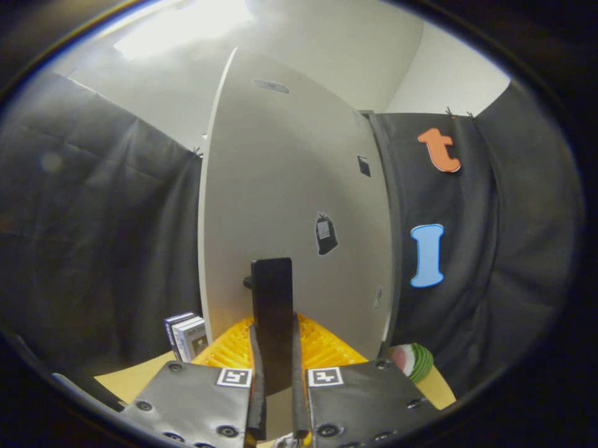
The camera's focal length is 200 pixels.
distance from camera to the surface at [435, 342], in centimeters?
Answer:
66.7 cm.
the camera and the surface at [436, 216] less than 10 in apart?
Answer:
No
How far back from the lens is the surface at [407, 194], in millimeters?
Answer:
I'd estimate 789 mm.
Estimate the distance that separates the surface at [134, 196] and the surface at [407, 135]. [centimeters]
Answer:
Roughly 127.3 cm.
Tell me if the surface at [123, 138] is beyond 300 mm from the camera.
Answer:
Yes
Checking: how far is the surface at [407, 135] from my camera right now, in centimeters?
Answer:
I'd estimate 78.7 cm.
